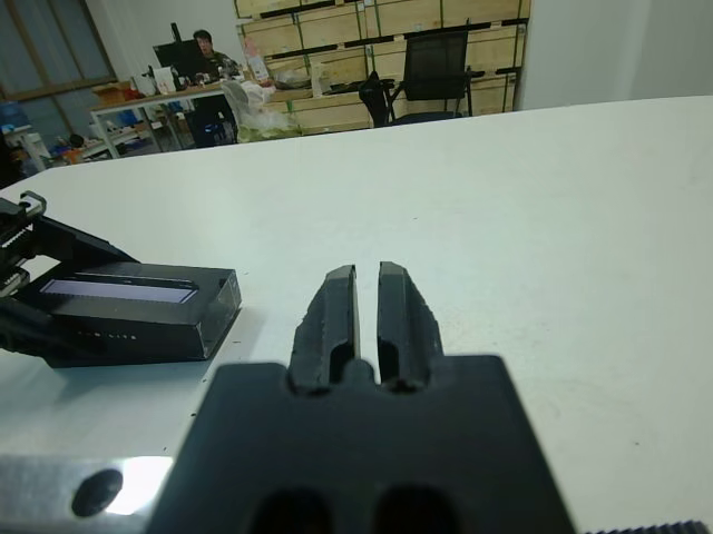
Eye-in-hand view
Which is closer to where the photo was taken from, pixel [547, 59] or pixel [687, 39]? Reply in plain English.
The closer one is pixel [687, 39].
I'm wondering how far pixel [506, 47] is from pixel [105, 46]. A rough figure will do. Reply in plain English.
Roughly 4.4 m in a straight line.
Tell me the distance from the viewpoint to pixel [506, 47]. A rough figure will do. Reply in plain English.
2.2 m or so.
From this vantage point, how far off is pixel [105, 46]? A rough figure will do. Reply in plain English.
Depth: 3.7 m.
So how far away from us is pixel [195, 27] in this picture? A rough figure will do. Reply in plain English.
The camera is 3.3 m from pixel [195, 27].
Need depth of pixel [240, 88] from the camera. A rough figure will do. Reply in plain English.
Somewhere near 2.3 m.
I'd like the distance from the camera to pixel [637, 244]. A rough figure will do. Reply in plain English.
0.2 m, roughly.
how far apart pixel [687, 39] and pixel [195, 27]
A rough figure will do. Reply in plain English.
They're about 4.1 m apart.
